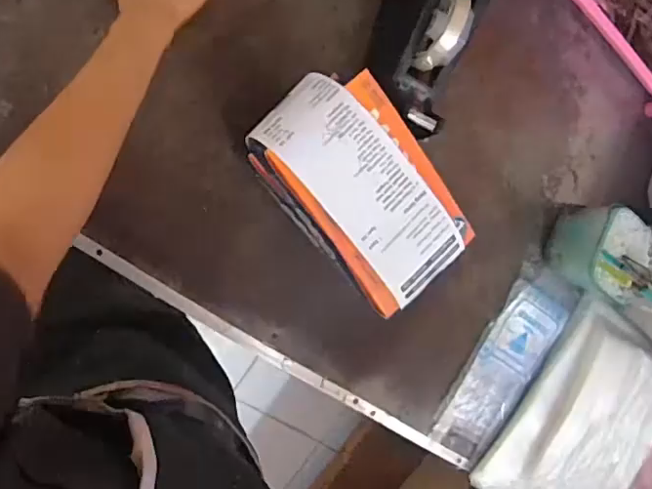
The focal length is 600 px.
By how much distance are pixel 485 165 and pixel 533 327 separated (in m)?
0.21

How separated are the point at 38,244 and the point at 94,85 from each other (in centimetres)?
13.5

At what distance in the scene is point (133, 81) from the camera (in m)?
0.41

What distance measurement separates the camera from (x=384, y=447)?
1.52 meters

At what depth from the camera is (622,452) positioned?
2.556 ft

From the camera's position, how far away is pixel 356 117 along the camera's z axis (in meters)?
0.47

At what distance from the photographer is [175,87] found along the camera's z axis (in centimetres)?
53.8

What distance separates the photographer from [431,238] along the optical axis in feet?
1.64

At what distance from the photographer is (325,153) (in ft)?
1.50

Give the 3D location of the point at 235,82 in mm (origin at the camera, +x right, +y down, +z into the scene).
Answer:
(-83, -154, 551)

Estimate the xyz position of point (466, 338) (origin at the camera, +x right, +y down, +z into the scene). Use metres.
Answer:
(0.171, 0.110, 0.696)

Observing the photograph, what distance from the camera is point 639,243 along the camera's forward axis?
0.64 m

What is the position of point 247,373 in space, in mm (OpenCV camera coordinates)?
(-191, 328, 1495)

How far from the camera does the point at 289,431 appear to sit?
1524 mm

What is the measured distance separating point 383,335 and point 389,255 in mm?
187

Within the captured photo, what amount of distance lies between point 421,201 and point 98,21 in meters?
0.33
